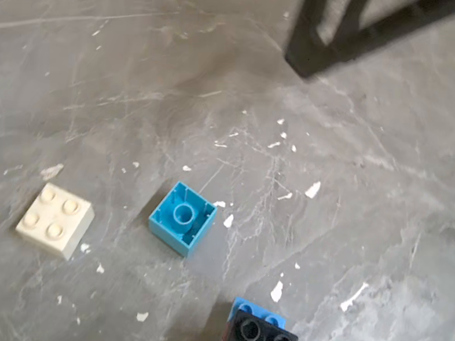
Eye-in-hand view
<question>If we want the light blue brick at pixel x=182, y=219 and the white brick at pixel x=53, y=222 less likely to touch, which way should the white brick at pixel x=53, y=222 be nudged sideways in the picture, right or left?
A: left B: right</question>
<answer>A</answer>
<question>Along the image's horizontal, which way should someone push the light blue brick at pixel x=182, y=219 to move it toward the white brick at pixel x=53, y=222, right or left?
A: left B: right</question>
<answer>A</answer>
